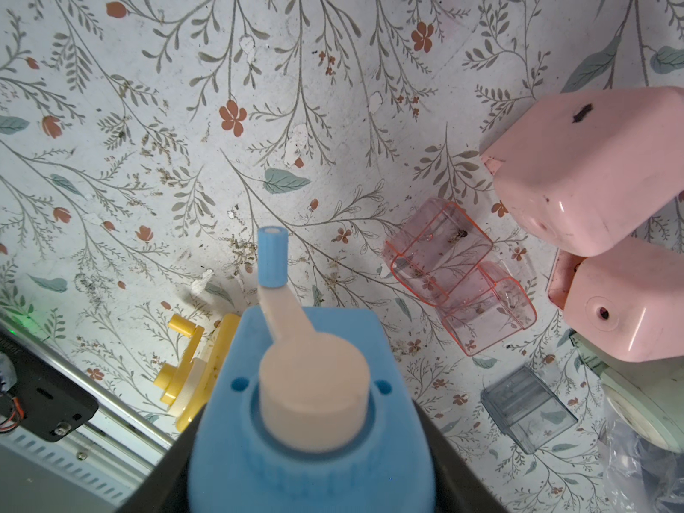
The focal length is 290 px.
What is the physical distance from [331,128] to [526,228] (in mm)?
139

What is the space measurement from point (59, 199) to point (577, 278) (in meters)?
0.373

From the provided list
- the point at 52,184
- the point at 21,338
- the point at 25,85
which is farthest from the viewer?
the point at 21,338

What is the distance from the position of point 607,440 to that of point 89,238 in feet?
1.810

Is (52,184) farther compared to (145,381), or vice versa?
(145,381)

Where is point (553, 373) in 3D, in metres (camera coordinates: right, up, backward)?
(0.216, -0.113, -0.318)

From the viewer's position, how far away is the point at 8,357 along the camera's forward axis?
0.217 meters

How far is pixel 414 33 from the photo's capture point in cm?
17.7

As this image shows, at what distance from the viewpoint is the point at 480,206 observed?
230 millimetres

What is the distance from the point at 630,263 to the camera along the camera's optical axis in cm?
20.8

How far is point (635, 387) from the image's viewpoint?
0.794ft

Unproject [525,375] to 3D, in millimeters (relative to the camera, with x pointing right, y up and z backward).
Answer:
(178, -109, -300)

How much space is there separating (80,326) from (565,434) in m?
0.521

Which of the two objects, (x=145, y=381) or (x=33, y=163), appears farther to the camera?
(x=145, y=381)

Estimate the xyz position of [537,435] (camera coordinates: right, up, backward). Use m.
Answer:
(0.206, -0.179, -0.328)

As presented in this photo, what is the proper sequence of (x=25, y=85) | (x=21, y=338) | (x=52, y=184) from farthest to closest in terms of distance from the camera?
1. (x=21, y=338)
2. (x=52, y=184)
3. (x=25, y=85)

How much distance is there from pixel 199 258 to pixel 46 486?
0.337 meters

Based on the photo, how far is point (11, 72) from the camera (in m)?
0.153

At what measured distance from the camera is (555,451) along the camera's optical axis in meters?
0.375

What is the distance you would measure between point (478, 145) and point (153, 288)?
0.267 metres

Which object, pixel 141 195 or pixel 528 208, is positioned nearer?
pixel 528 208

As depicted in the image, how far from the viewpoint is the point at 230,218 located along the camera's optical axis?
0.678 feet

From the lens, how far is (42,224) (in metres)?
0.189
